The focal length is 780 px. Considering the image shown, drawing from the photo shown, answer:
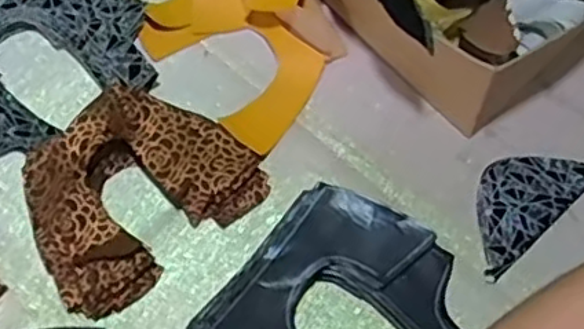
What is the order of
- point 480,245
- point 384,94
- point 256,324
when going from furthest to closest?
point 384,94, point 480,245, point 256,324

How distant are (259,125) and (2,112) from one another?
22.2cm

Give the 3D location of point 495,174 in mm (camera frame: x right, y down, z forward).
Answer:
(172, 7, 666)

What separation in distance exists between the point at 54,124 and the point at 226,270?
205 mm

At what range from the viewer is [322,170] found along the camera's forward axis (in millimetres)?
675

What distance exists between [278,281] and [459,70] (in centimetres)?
21.7

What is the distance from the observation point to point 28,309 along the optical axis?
609 mm

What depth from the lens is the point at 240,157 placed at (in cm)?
64.6

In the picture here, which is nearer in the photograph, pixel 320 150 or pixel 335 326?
pixel 335 326

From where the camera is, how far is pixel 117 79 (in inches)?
25.81

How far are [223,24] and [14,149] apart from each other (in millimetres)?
220

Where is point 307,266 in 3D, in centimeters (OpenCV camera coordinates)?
(1.2, 7.6, 60.5)

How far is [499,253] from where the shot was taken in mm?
632

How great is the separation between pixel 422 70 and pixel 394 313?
198 millimetres

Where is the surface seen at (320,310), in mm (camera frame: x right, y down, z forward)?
(22, 112, 618)

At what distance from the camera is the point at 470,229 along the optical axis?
25.53 inches

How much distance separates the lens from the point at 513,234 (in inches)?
25.16

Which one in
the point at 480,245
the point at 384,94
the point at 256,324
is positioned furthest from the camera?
the point at 384,94

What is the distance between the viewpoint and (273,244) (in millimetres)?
610

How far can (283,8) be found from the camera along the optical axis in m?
0.701

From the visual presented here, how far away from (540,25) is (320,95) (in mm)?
200

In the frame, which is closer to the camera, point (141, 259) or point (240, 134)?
point (141, 259)
